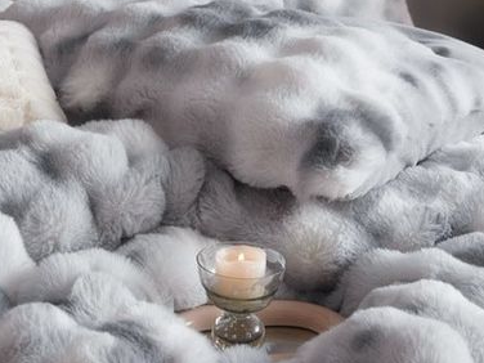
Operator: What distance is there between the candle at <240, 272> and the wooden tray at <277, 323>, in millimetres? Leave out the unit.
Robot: 161
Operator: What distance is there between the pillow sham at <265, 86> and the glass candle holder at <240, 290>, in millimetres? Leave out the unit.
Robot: 356
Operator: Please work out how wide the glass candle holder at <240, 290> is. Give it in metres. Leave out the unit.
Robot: 0.114
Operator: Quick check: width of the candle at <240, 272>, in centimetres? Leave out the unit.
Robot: 5.8
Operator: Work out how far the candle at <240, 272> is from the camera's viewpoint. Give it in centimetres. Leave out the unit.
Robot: 212.1
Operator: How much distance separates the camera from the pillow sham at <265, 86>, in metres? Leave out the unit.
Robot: 2.379
